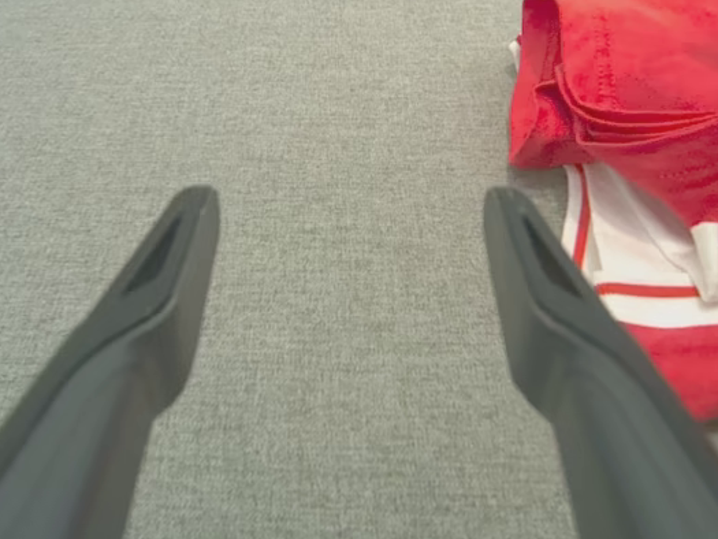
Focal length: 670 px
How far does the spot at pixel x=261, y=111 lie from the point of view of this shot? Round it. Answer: 0.27 m
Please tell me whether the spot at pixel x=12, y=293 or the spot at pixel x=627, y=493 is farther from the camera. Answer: the spot at pixel x=12, y=293
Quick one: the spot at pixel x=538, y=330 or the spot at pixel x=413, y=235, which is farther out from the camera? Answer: the spot at pixel x=413, y=235
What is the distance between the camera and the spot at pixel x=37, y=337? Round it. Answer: 0.20 m
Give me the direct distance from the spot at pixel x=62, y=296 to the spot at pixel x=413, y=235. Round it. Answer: 0.12 m
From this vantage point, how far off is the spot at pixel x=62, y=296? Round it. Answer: 0.21 m
